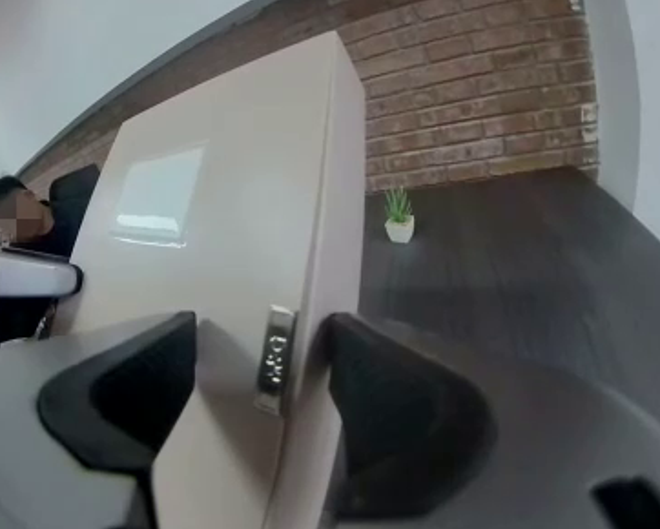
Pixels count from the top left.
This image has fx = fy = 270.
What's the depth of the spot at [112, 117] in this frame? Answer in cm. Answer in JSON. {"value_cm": 100.1}
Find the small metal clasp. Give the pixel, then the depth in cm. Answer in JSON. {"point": [274, 358], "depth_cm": 9.8}
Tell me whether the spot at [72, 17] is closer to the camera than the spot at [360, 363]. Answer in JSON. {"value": false}
